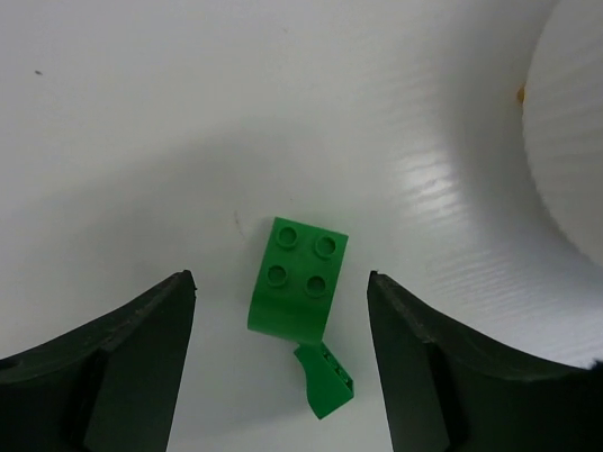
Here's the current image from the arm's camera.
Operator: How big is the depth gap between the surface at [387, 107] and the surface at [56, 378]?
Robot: Around 4.8 inches
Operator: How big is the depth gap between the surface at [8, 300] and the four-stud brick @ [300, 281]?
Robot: Around 1.7 inches
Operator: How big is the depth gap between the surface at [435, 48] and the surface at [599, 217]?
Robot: Around 2.4 inches
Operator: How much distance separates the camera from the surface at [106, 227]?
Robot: Around 8.2 inches
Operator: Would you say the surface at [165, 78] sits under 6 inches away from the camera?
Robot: No
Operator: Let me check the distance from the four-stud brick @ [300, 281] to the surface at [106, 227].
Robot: Around 4.0 inches
